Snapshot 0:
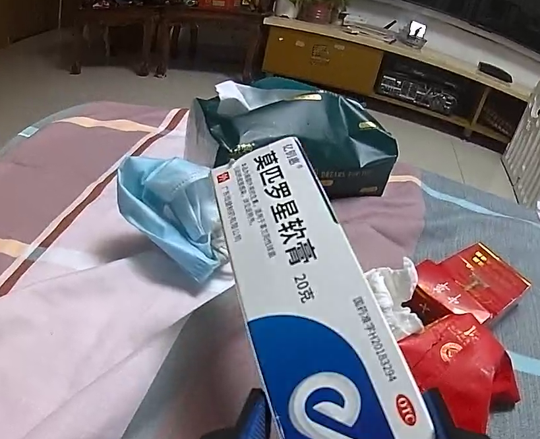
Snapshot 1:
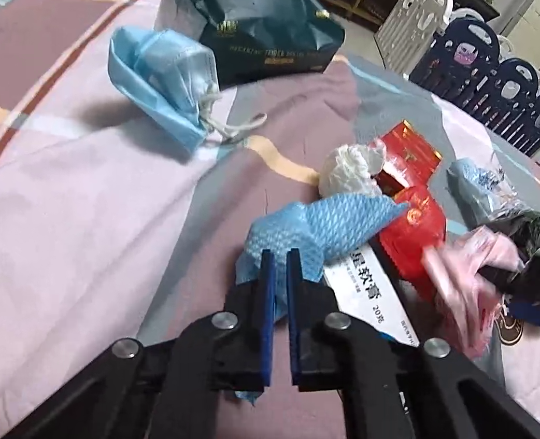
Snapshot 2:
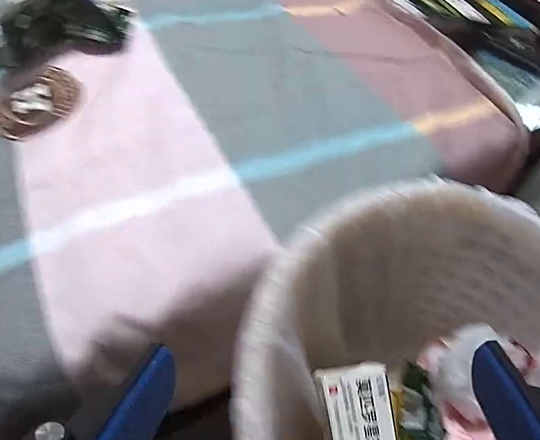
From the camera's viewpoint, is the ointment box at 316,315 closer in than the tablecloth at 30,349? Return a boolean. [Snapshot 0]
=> true
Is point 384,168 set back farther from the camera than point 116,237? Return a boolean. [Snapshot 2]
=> true
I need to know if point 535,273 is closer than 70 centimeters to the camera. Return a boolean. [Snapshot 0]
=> true
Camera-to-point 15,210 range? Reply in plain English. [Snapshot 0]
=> Looking through the camera, point 15,210 is about 28.8 centimeters away.
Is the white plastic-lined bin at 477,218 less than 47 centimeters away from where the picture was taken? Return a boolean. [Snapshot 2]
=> true
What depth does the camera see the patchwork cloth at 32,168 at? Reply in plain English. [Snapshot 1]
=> The distance between the lens and the patchwork cloth at 32,168 is 14.2 centimeters.
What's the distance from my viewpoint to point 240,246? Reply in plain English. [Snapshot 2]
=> The z-distance from the camera to point 240,246 is 22.9 centimeters.
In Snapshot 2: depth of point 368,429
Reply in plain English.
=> The camera sees point 368,429 at a depth of 23.7 centimeters.
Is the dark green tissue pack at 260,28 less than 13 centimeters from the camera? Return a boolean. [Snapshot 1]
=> false
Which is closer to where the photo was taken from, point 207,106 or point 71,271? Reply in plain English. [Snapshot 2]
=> Of point 207,106 and point 71,271, the one in front from the camera's view is point 71,271.
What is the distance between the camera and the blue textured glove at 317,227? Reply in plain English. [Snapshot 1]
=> The distance from the camera to the blue textured glove at 317,227 is 15.0 centimeters.
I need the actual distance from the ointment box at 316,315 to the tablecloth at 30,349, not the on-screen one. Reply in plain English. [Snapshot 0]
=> The distance separating the ointment box at 316,315 and the tablecloth at 30,349 is roughly 16.6 centimeters.
